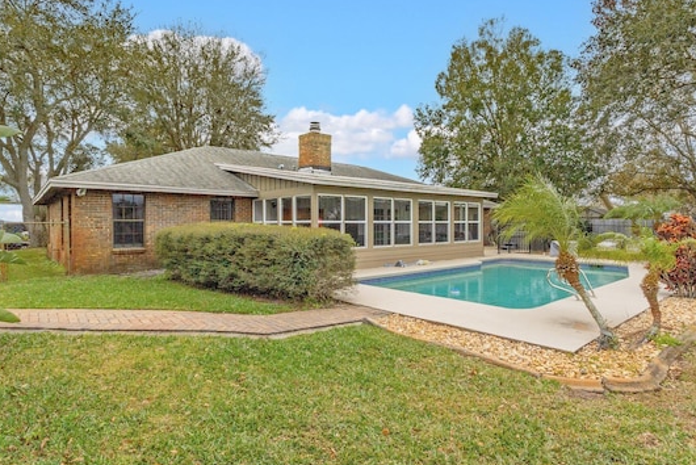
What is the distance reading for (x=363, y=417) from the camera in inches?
139

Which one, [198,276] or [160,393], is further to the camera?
[198,276]

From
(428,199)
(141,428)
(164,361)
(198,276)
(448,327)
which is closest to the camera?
(141,428)

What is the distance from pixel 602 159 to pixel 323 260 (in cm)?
2220

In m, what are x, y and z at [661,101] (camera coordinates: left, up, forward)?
(-14.75, 6.15, 18.98)

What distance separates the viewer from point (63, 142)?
25.8 meters

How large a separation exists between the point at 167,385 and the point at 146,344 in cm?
137

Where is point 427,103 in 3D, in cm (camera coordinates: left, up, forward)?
(-544, 882, 2802)

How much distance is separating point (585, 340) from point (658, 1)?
1738cm

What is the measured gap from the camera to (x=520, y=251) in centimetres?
2121

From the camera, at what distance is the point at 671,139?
22.6 metres

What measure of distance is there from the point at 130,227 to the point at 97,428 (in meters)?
11.0

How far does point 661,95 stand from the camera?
1857cm

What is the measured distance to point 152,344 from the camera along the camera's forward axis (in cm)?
527

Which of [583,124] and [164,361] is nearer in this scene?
[164,361]

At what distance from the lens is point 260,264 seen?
837cm

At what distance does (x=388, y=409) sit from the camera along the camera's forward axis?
369 cm

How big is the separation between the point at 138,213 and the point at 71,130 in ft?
52.6

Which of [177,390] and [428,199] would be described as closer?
[177,390]

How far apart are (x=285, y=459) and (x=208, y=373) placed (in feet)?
5.93

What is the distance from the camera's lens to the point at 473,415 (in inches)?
141

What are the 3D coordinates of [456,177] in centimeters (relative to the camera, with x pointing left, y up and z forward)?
(-714, 358, 2694)

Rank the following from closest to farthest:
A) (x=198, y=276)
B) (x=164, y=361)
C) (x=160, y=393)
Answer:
(x=160, y=393), (x=164, y=361), (x=198, y=276)
